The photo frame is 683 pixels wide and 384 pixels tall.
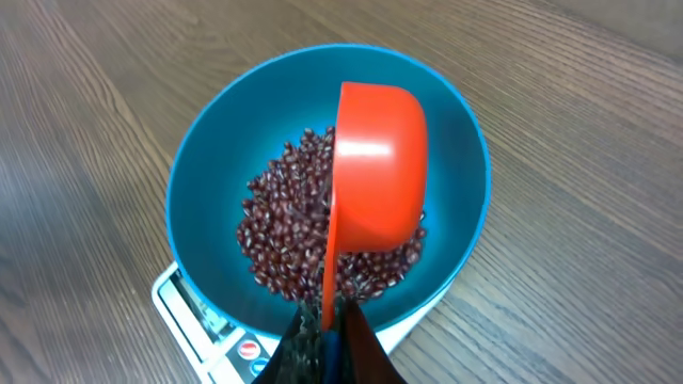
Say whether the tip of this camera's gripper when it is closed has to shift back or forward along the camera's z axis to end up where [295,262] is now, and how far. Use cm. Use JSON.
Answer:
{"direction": "forward", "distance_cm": 11.2}

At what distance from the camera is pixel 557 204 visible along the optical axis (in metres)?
0.252

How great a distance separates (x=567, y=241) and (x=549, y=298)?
0.043 metres

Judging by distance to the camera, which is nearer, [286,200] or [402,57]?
[402,57]

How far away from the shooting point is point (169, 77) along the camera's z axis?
1.235 feet

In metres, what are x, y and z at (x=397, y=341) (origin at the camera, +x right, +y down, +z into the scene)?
(0.036, 0.093, 0.212)

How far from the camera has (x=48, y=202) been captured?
0.330 m

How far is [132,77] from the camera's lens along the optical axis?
0.386 meters

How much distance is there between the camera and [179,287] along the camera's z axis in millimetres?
257

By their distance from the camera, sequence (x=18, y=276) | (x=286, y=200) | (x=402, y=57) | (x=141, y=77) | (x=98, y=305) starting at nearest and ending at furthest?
(x=402, y=57), (x=286, y=200), (x=98, y=305), (x=18, y=276), (x=141, y=77)

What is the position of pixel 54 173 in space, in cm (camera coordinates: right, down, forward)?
(-28.5, -1.7, 34.5)

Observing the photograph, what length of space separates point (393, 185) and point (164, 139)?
30.3 centimetres

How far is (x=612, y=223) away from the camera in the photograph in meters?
0.240

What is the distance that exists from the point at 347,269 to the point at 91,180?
28.3cm

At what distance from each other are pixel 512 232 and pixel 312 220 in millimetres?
146

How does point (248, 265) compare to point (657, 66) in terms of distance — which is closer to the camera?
point (248, 265)

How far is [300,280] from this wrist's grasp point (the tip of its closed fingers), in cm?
11.2

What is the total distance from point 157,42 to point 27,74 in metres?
0.169

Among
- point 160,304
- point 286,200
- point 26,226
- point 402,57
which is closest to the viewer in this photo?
point 402,57

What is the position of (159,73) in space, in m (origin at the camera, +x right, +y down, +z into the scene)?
(-0.199, -0.130, 0.381)

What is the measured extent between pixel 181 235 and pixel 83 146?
0.256 meters

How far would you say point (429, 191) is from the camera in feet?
0.723

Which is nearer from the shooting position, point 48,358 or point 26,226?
point 48,358

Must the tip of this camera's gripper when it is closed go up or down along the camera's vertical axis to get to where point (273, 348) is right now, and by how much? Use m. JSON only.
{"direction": "down", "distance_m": 0.067}

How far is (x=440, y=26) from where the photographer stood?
34.4 cm

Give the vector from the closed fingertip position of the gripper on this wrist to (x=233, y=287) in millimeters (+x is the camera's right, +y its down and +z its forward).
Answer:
(-57, 18, 94)

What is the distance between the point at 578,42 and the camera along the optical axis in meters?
0.309
